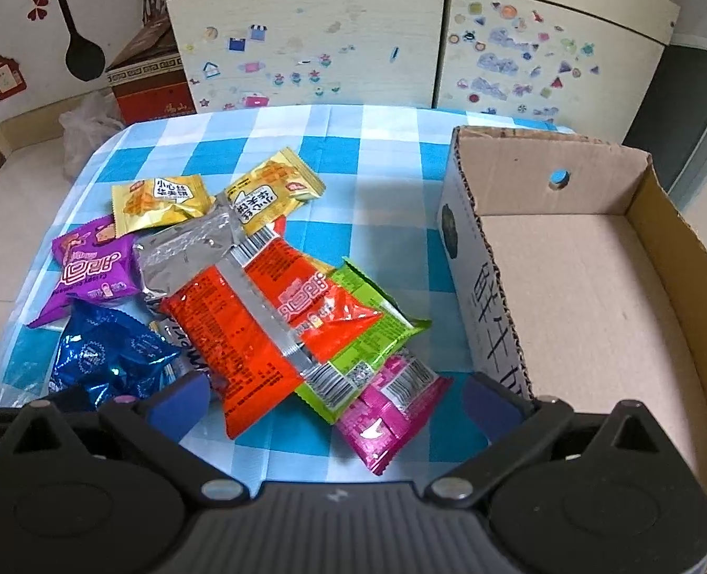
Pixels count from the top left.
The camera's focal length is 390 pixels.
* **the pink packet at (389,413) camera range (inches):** 8
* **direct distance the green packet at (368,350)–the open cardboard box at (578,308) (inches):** 6
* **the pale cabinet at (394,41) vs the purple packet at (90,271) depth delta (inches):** 4
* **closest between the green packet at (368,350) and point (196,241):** green packet at (368,350)
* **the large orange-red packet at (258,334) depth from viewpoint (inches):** 7
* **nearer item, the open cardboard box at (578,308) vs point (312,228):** open cardboard box at (578,308)
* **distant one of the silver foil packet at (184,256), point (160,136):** point (160,136)
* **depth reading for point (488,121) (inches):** 15
